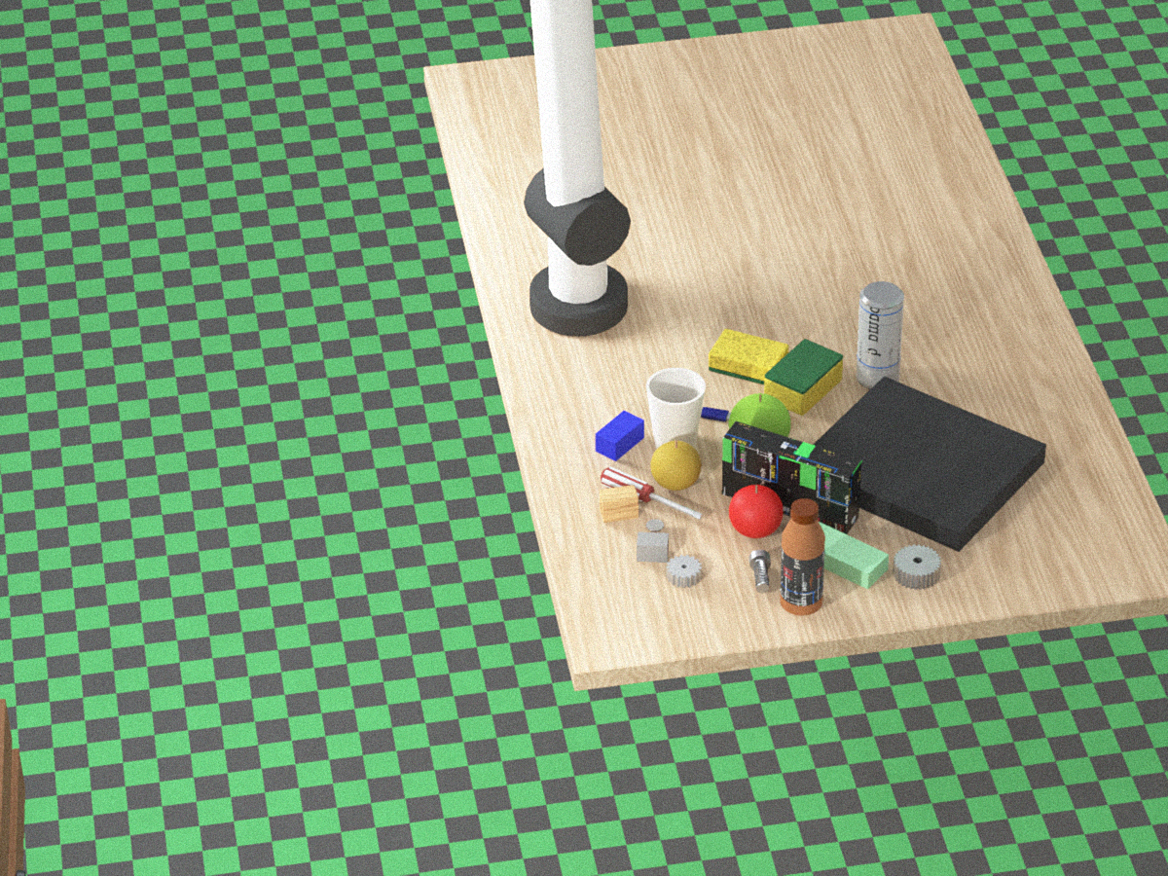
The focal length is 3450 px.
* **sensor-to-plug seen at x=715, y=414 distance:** 4.18 meters
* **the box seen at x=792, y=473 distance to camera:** 4.00 meters
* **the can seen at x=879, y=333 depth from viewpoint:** 4.16 meters
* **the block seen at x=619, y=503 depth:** 4.02 meters
